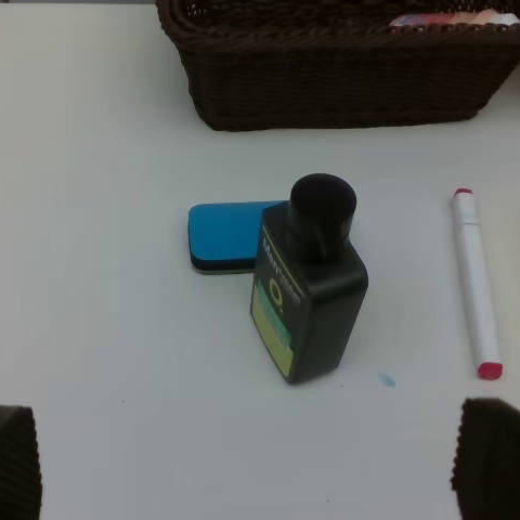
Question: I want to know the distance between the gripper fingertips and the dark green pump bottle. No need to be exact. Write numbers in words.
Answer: Twenty-one centimetres.

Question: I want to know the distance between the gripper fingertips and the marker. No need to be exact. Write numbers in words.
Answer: Thirty-eight centimetres.

